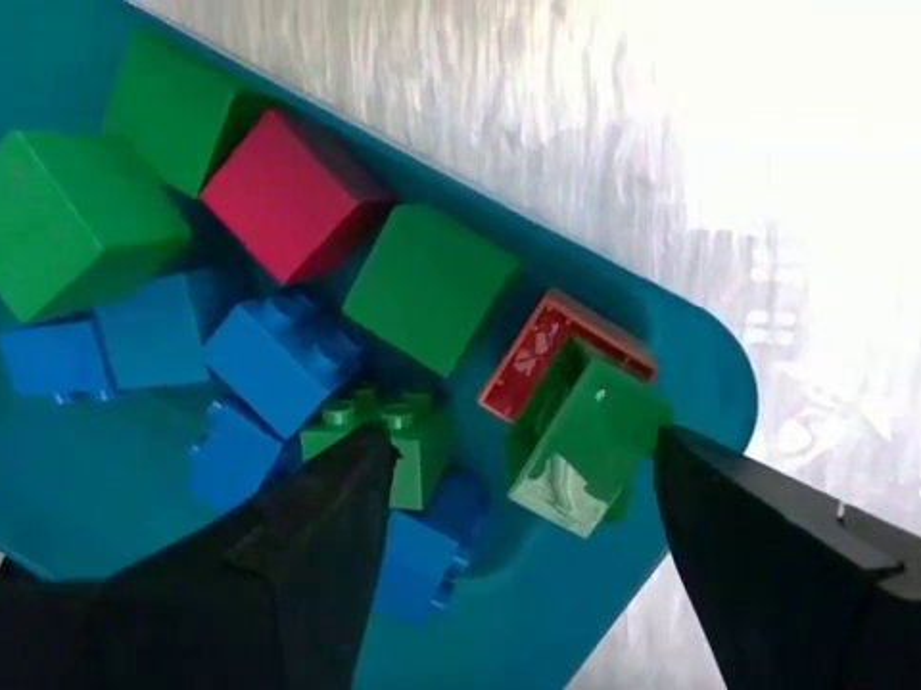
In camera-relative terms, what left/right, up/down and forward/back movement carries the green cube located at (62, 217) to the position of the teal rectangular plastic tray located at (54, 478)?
1.5 inches to the left / 2.5 inches down / 2.1 inches forward.

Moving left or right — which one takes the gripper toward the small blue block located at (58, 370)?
Left.

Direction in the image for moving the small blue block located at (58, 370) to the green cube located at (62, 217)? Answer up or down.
Up.

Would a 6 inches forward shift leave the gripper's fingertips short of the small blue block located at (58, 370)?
No.

